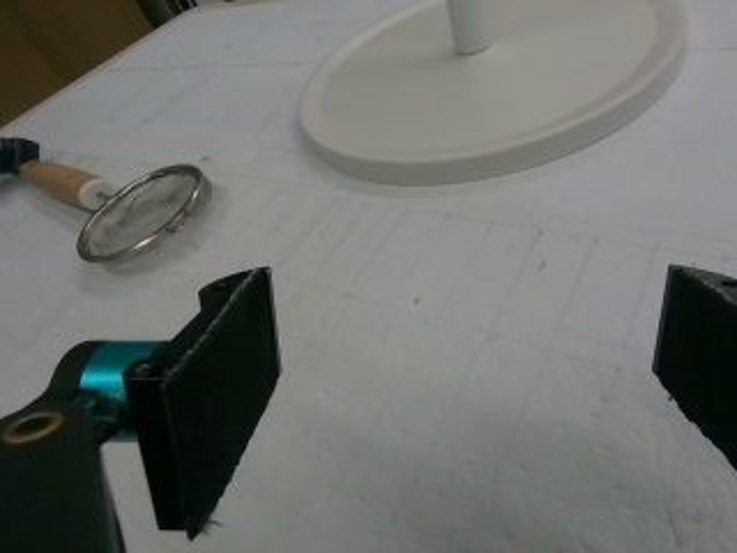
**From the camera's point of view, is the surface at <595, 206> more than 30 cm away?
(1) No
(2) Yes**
1

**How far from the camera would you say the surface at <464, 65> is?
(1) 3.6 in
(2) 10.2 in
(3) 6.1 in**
2

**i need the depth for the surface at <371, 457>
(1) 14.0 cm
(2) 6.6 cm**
1

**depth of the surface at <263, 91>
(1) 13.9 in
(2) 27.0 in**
1

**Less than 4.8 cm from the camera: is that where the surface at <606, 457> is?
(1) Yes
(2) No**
2

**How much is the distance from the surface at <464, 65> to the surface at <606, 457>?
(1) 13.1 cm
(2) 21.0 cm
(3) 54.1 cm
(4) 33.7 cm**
2

